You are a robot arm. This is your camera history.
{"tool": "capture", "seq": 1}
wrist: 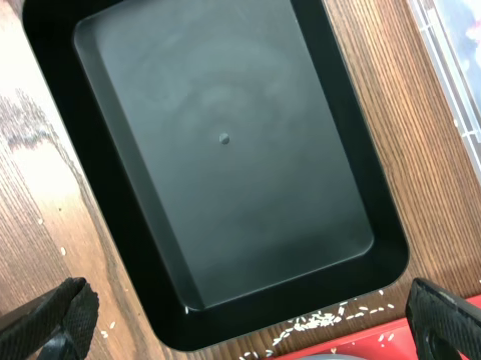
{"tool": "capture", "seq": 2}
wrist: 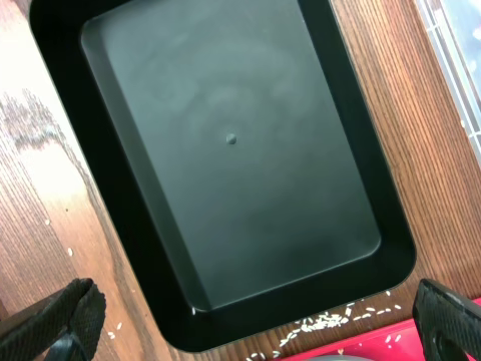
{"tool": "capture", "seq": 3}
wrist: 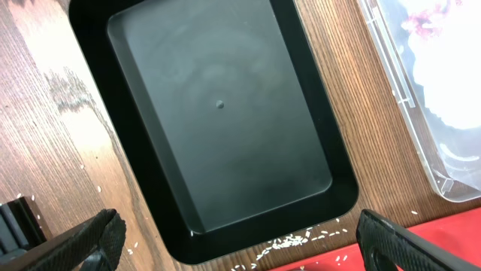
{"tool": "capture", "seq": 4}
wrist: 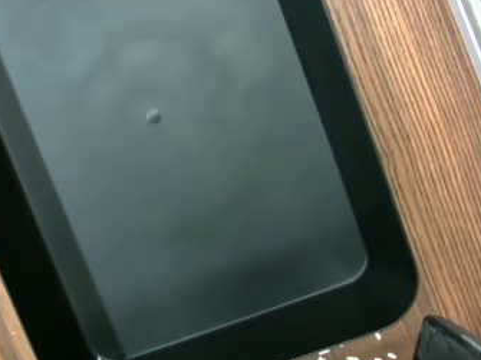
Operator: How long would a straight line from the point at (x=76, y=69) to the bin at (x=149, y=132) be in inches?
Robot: Approx. 2.1in.
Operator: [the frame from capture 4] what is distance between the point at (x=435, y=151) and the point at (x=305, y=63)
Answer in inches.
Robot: Approx. 3.4in.
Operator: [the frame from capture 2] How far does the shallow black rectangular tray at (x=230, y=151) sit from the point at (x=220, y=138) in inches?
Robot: Approx. 0.5in.
